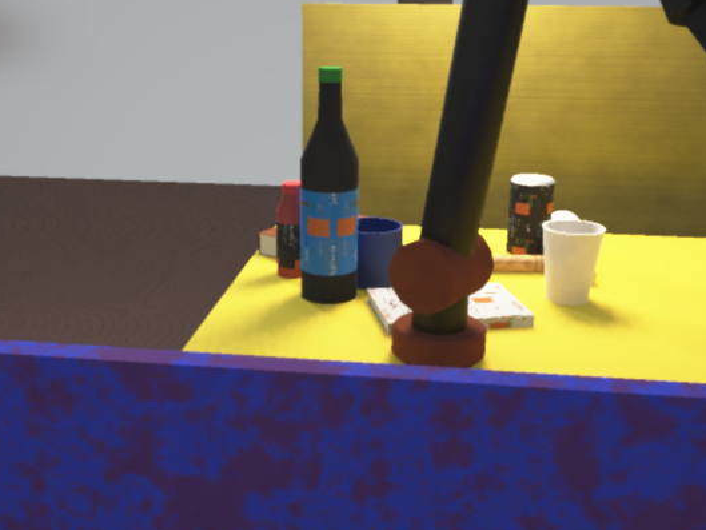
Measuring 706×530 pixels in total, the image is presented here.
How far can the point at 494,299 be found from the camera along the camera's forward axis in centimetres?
112.2

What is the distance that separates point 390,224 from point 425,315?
1.039 feet

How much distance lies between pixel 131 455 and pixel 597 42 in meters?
1.439

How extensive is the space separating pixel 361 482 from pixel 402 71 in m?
1.356

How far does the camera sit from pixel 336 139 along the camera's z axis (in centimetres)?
108.8

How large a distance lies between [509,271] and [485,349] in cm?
32.7

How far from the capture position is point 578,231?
3.876 feet

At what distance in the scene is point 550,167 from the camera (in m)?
1.790

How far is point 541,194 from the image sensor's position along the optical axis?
131.1 centimetres

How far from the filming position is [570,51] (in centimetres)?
171.9

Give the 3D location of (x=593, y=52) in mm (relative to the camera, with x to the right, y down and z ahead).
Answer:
(470, -415, 1715)

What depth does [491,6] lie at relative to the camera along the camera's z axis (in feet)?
2.700

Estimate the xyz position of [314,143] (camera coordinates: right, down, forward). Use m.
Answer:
(-0.049, -0.153, 1.093)

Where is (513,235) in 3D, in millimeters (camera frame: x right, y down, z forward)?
(247, -45, 1345)

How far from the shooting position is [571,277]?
1134mm

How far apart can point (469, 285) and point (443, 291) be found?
3.8 cm

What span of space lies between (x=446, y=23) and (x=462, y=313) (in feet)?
3.087

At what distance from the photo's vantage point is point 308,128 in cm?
182.0
